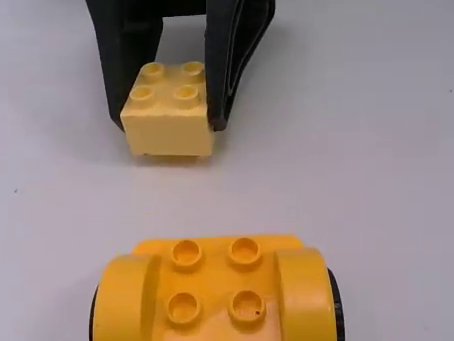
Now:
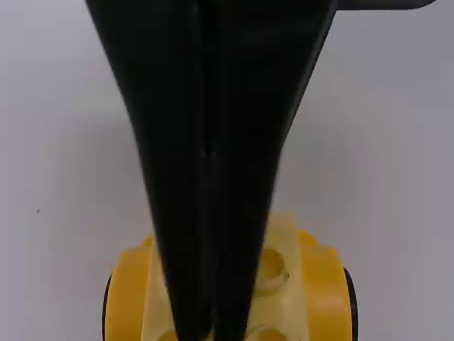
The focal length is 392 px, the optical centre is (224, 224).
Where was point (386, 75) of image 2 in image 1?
[343, 70]
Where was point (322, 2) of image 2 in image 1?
moved
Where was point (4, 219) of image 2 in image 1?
out of view
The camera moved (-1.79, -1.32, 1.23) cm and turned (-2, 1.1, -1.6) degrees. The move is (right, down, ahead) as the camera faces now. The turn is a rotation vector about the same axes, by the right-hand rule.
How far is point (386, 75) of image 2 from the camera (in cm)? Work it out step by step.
Same point in image 1: (343, 70)
Lens distortion: small
Corrected for the turn = (343, 70) rotated by (2, -1.1, 1.6) degrees = (341, 58)
Shift in x = 341 - 386 = -45 px
Pixels from centre = 341 - 224 = 117 px
Depth = (focal length × move right - pixels from centre × move ahead) / shift = (392 × (-1.79) - 117 × 1.23) / (-45) = (-701.68 - 143.91) / (-45) = -845.59 / (-45) = 18.8 cm
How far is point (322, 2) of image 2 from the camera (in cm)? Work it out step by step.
Same point in image 1: it moved, so can't triangulate
Depth ≈ 4.3 cm
